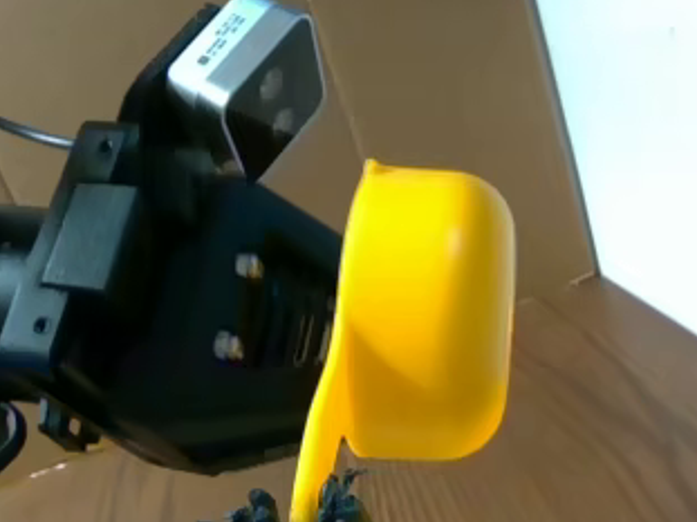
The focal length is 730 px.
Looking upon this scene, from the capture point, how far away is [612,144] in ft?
2.465

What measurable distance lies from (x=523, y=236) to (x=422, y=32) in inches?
10.17

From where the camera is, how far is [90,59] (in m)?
0.764

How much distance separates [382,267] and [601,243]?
0.810 metres

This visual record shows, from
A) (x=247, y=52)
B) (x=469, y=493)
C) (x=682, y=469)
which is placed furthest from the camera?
(x=469, y=493)

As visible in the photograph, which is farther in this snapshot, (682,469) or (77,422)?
(682,469)

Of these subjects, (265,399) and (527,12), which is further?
(527,12)

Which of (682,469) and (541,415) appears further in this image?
(541,415)

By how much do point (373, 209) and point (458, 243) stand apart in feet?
0.043

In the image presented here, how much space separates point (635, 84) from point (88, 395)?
0.629m

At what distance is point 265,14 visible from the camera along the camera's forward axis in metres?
0.214

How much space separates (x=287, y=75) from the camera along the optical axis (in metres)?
0.219

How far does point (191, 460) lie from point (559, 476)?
0.469 meters

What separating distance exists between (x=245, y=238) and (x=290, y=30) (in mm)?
71

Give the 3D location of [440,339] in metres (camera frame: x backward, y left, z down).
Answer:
(-0.103, -0.013, 0.011)

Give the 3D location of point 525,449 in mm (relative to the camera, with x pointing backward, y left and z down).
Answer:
(-627, -149, 160)

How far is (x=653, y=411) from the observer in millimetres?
627

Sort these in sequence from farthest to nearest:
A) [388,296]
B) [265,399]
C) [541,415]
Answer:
1. [541,415]
2. [265,399]
3. [388,296]

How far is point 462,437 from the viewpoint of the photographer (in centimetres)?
10.8

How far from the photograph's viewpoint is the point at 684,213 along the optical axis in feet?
2.170

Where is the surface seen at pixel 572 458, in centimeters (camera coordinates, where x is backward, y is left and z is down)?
(-60.1, -18.0, 16.0)

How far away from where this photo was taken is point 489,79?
0.820 meters

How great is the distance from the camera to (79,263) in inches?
5.83
